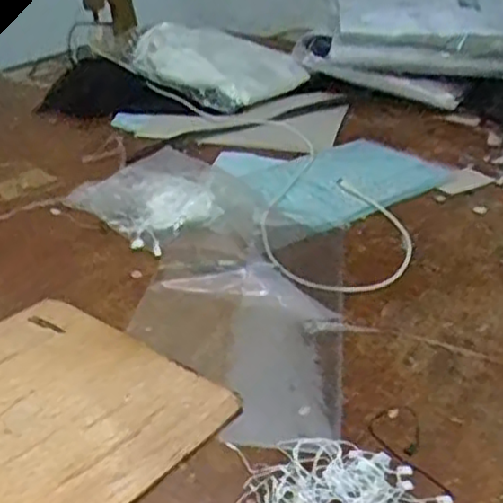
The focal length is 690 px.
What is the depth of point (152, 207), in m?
0.842
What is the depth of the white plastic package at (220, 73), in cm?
124.8
